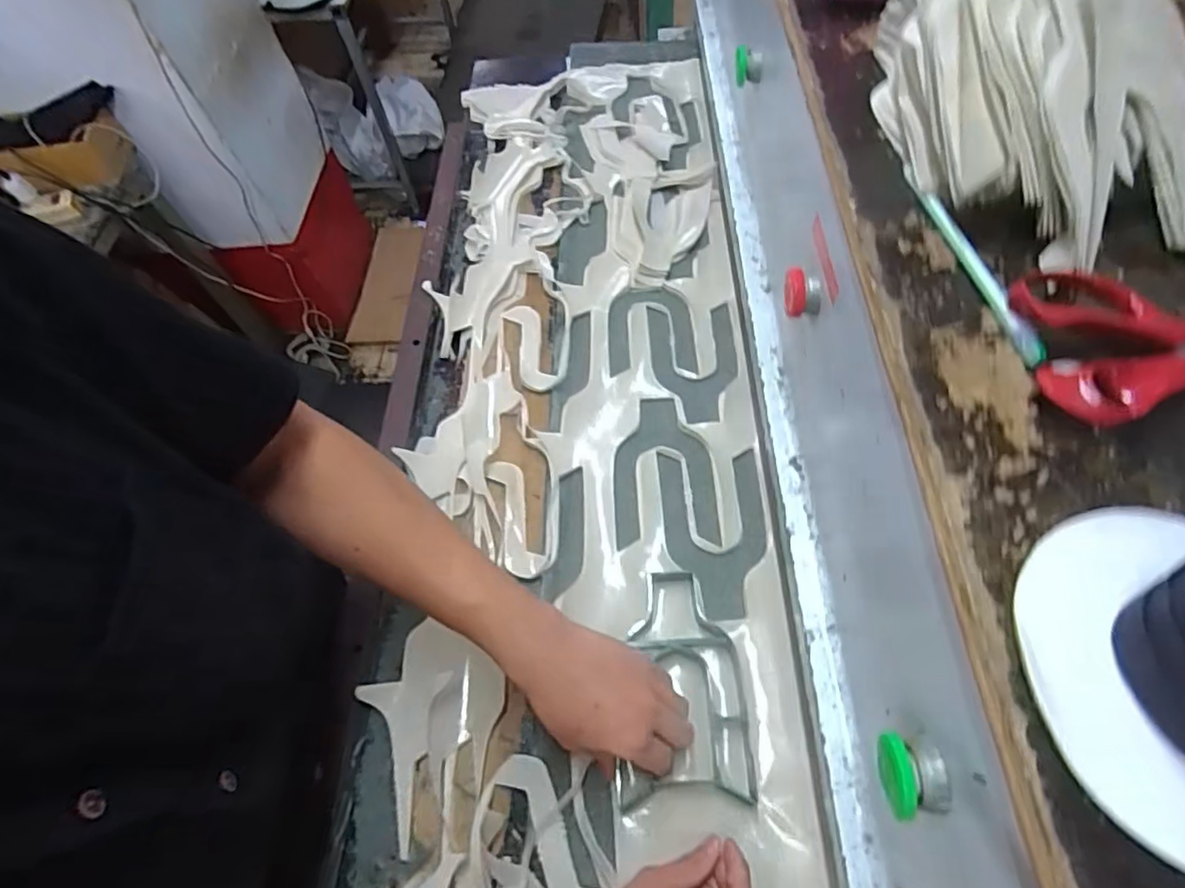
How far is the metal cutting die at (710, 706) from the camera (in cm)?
51.0
